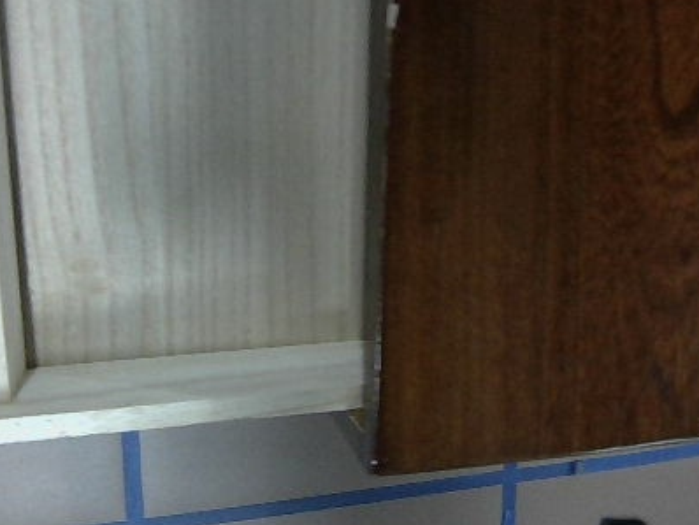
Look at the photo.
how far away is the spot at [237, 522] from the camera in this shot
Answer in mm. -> 507 millimeters.
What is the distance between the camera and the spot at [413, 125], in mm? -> 250 millimeters.
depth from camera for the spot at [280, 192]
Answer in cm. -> 29 centimeters.
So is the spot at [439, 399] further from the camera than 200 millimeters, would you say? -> Yes.
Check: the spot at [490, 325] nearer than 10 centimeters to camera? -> No.
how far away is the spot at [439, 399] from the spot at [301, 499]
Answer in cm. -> 27 centimeters.
